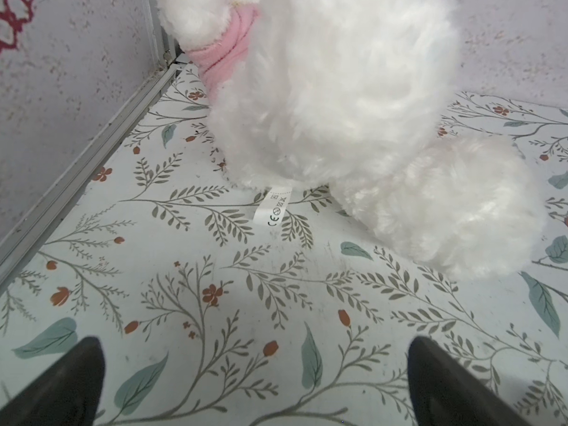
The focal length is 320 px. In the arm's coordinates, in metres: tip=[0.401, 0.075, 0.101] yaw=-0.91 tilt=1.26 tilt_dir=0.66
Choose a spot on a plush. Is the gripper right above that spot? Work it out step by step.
Plush: pixel (345, 88)
Going straight down, the gripper lands at: (258, 418)
Error right in the image ≈ 0.027 m
Error up in the image ≈ 0.061 m
Image right, in the arm's axes = (cos(yaw), sin(yaw)) = (cos(-0.91), sin(-0.91)) = (0.614, -0.790)
Image up, in the arm's axes = (-sin(yaw), cos(yaw)) = (0.790, 0.614)
Move = error right · image right + error up · image up = 0.027 · (0.614, -0.790) + 0.061 · (0.790, 0.614) = (0.065, 0.016) m
Goal = tip + move = (0.401, 0.075) + (0.065, 0.016) = (0.466, 0.091) m
Length of the move = √(0.065² + 0.016²) = 0.067 m
Lined up (within 0.02 m)? 0.067 ≥ 0.02, so no
